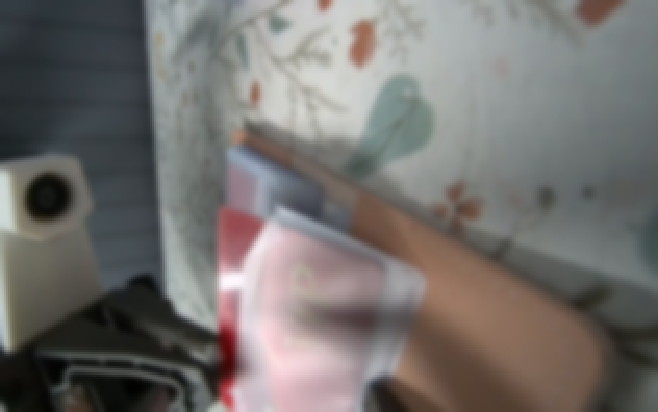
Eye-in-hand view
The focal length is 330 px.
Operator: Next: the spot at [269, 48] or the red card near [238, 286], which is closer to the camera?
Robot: the red card near [238, 286]
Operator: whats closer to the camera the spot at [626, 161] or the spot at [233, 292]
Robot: the spot at [626, 161]
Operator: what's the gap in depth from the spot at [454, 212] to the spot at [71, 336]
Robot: approx. 47 millimetres
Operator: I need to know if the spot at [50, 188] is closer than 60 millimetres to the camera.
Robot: no
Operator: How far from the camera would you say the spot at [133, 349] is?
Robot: approx. 118 millimetres
